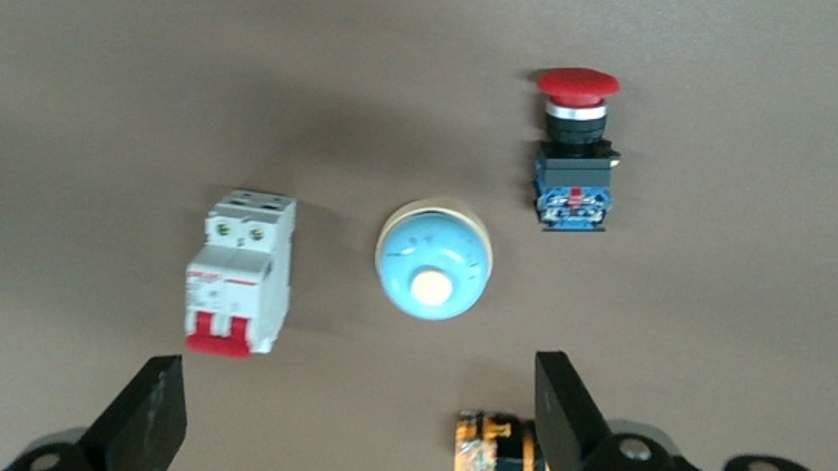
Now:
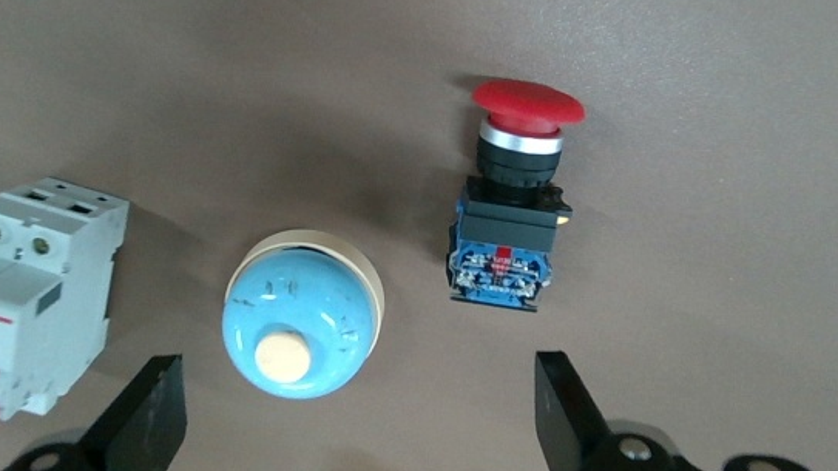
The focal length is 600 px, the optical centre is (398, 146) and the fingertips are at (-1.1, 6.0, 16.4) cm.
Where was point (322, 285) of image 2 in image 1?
[449, 234]
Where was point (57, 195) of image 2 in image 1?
[250, 200]
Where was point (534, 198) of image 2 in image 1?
[592, 150]
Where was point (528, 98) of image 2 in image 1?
[577, 81]
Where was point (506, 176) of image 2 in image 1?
[570, 138]
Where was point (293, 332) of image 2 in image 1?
[436, 269]
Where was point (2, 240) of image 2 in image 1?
[230, 234]
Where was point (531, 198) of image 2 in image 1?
[590, 150]
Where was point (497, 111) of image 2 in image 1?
[557, 94]
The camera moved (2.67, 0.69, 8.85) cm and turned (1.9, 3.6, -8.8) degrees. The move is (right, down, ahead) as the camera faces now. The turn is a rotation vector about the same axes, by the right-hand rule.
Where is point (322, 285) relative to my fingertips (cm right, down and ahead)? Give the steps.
Same point in image 1: (449, 234)
Lens distortion: small
Without the rotation = (449, 234) rotated by (-1.9, -3.6, 8.8) degrees = (396, 258)
Parallax in x = 396 - 322 = 74 px
Pixels from centre = 396 - 398 = -2 px
Depth = (focal length * move right - pixels from centre * move ahead) / parallax = (600 * 2.67 - (-2) * 8.85) / 74 = (1602 - (-17.7)) / 74 = 1619.7 / 74 = 21.9 cm
Right of the camera = (x - centre x) * depth / focal length = (322 - 398) * 21.9 / 600 = -2.8 cm
Down from the camera = (y - centre y) * depth / focal length = (285 - 146) * 21.9 / 600 = 5.1 cm
From the fingertips = (right, down, depth) - fingertips = (-2.8, 5.1, 21.9) - (-1.1, 6.0, 16.4) = (-1.7, -0.9, 5.5) cm
Between the fingers? no
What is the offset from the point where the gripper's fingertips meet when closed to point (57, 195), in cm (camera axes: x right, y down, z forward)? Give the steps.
Same point in image 1: (250, 200)
Lens distortion: small
Without the rotation = (250, 200) rotated by (-1.9, -3.6, 8.8) degrees = (201, 194)
Parallax in x = 201 - 57 = 144 px
Pixels from centre = 201 - 398 = -197 px
Depth = (focal length * move right - pixels from centre * move ahead) / parallax = (600 * 2.67 - (-197) * 8.85) / 144 = (1602 - (-1743.45)) / 144 = 3345.45 / 144 = 23.2 cm
Right of the camera = (x - centre x) * depth / focal length = (57 - 398) * 23.2 / 600 = -13.2 cm
Down from the camera = (y - centre y) * depth / focal length = (195 - 146) * 23.2 / 600 = 1.9 cm
From the fingertips = (right, down, depth) - fingertips = (-13.2, 1.9, 23.2) - (-1.1, 6.0, 16.4) = (-12.1, -4.1, 6.8) cm
Between the fingers? no
